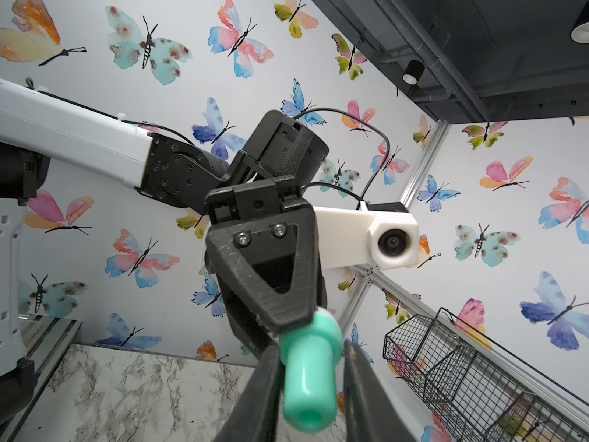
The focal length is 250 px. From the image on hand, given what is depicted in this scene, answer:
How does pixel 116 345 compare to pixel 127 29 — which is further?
pixel 116 345

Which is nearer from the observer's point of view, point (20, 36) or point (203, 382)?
point (20, 36)

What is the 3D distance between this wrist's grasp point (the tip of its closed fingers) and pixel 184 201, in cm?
16.0

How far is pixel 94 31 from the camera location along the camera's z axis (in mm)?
478

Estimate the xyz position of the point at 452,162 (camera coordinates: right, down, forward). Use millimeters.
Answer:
(500, -172, 757)

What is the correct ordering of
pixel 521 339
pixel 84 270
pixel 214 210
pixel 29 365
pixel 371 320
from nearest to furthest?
pixel 214 210
pixel 29 365
pixel 521 339
pixel 84 270
pixel 371 320

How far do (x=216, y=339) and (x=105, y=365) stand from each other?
27.2 cm

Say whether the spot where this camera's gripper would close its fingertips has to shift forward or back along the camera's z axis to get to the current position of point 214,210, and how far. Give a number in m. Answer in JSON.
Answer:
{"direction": "forward", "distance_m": 0.042}

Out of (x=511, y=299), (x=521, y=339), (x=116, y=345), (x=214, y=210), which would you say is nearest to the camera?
(x=214, y=210)

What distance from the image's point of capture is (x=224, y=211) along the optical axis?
138 millimetres

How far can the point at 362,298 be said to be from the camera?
868 mm

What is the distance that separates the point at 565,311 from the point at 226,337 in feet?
2.657

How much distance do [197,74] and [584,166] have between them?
2.824 feet

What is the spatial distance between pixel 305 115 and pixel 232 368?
69.2cm

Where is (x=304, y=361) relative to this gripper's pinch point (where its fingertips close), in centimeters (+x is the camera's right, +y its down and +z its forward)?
(-0.2, -1.1, -2.1)

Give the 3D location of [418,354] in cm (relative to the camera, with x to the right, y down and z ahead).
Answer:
(32.1, 32.0, 62.4)

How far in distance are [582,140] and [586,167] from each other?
0.065m

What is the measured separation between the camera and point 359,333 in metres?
0.836

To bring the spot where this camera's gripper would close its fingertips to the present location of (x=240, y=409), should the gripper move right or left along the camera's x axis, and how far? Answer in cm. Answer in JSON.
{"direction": "left", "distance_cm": 1.9}

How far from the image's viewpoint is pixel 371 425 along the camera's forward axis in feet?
0.196

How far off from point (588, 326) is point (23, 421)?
3.156 feet

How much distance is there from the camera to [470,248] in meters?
0.630

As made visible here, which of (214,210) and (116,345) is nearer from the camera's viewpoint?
(214,210)

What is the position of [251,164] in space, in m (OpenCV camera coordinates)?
(-0.035, -0.045, 0.211)

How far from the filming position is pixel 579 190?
48.7 centimetres

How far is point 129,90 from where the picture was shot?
0.526m

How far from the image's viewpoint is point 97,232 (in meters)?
0.575
